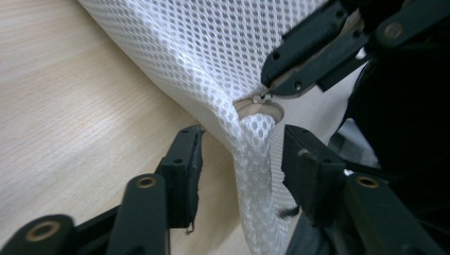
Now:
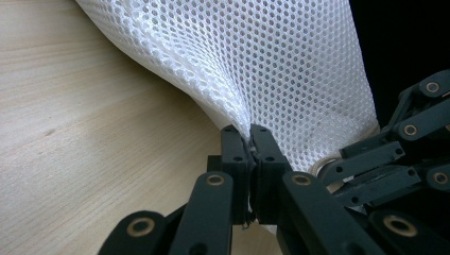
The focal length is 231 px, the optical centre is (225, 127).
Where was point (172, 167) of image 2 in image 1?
[158, 102]
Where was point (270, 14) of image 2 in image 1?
out of view
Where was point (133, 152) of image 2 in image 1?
[118, 89]
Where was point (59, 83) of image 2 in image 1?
[39, 31]
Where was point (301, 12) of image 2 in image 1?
out of view
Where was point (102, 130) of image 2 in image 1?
[86, 71]
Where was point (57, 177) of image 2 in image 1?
[50, 110]
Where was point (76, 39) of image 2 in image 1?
out of view
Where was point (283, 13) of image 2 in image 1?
out of view
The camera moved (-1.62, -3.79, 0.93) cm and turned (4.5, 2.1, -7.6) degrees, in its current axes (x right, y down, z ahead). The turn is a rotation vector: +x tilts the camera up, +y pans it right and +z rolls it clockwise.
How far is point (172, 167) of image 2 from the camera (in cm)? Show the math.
In image 1: (158, 102)
Lens distortion: small
Without the rotation = (158, 102) rotated by (-4.5, -2.1, 7.6) degrees = (152, 111)
Parallax in y = 111 - 167 = -56 px
Pixels from centre = 111 - 127 = -16 px
Depth = (focal length * move down - pixels from centre * move ahead) / parallax = (231 * (-3.79) - (-16) * 0.93) / (-56) = (-875.49 - (-14.88)) / (-56) = -860.61 / (-56) = 15.4 cm
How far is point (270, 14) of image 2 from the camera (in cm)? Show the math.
In image 1: out of view, so can't triangulate
Depth: about 14.2 cm
